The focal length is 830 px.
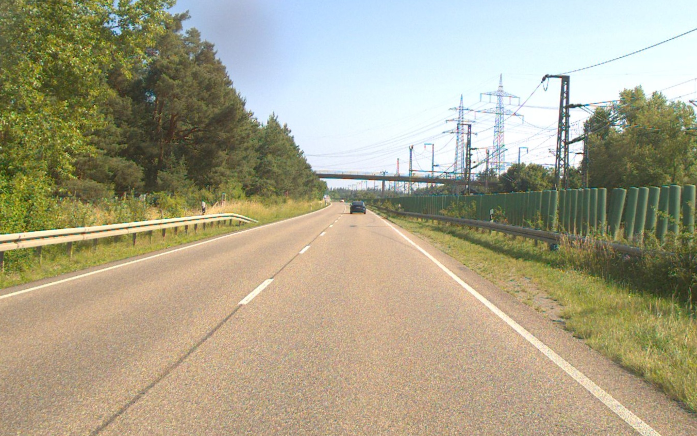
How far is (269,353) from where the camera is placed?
27.7 feet

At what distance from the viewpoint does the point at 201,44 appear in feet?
252

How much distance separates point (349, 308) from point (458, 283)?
4255 millimetres

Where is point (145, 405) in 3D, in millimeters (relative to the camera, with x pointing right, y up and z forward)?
(-1496, -1315, 6248)

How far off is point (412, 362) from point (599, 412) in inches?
87.5

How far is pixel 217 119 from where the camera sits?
7041 centimetres

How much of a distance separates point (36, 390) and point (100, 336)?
259cm

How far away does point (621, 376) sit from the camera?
7.36m

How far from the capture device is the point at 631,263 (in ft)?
53.9

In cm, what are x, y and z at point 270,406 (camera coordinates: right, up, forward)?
(-58, -135, 630)

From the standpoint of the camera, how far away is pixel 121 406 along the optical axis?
20.5 feet

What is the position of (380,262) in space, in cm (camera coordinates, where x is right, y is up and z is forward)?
(79, -105, 2079)

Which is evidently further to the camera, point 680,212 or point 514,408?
point 680,212

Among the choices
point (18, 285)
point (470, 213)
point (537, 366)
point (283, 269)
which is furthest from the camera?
point (470, 213)

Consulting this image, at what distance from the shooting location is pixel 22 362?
793 centimetres

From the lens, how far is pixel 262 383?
7.05 meters

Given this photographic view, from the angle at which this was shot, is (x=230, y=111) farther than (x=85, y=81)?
Yes

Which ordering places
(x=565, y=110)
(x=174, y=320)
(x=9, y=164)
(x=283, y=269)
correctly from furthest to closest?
(x=565, y=110) → (x=9, y=164) → (x=283, y=269) → (x=174, y=320)

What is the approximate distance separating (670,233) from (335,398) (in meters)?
9.97

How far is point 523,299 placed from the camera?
13.4m

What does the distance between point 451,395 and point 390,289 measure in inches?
311

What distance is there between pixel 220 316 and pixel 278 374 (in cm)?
357

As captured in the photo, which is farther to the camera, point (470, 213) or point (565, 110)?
point (565, 110)
